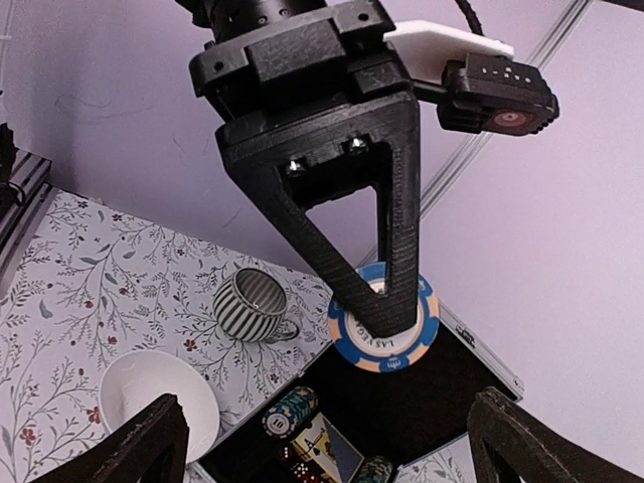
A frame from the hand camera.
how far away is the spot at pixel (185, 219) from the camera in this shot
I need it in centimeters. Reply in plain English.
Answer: About 63.1cm.
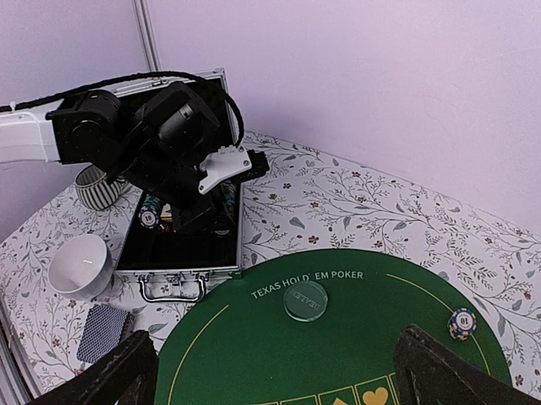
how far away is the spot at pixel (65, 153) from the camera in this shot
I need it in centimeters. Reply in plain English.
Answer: About 23.6cm.
